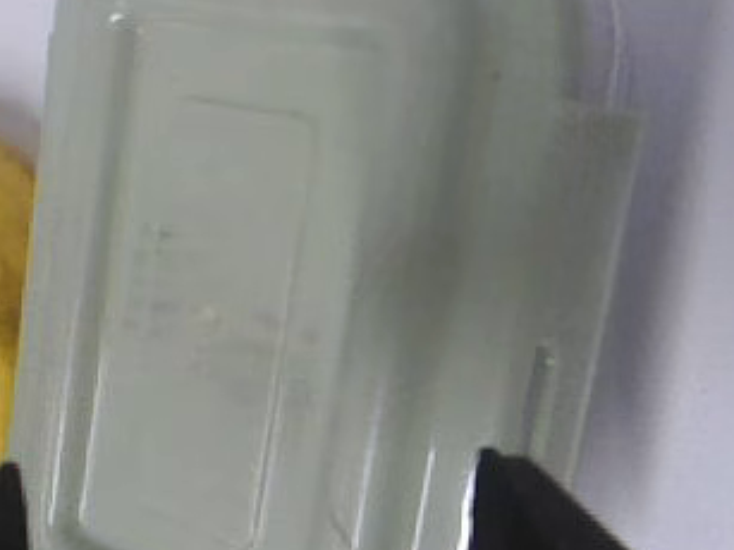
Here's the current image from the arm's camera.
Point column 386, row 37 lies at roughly 17 centimeters from the camera.
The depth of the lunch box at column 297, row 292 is 18 centimeters.
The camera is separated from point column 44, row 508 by 21 centimeters.
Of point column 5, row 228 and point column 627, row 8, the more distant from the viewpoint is point column 5, row 228.
